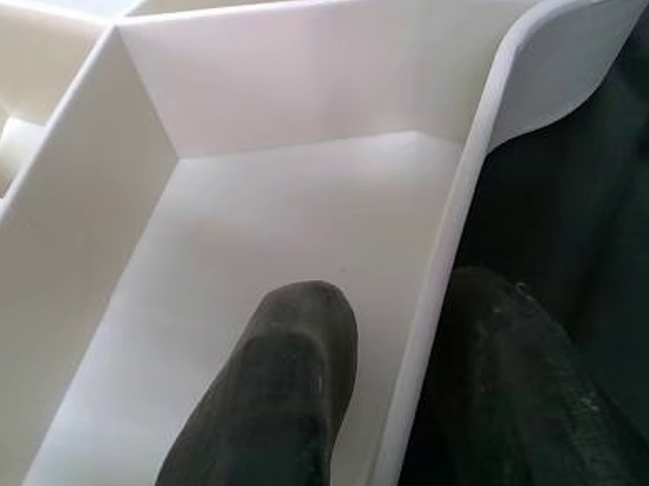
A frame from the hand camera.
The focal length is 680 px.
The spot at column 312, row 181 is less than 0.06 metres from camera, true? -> No.
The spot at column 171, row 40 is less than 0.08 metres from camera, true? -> No.
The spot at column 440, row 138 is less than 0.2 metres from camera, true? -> Yes.
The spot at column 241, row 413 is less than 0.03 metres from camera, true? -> No.
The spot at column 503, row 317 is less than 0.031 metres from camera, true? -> No.
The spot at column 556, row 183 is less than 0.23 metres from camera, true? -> Yes.
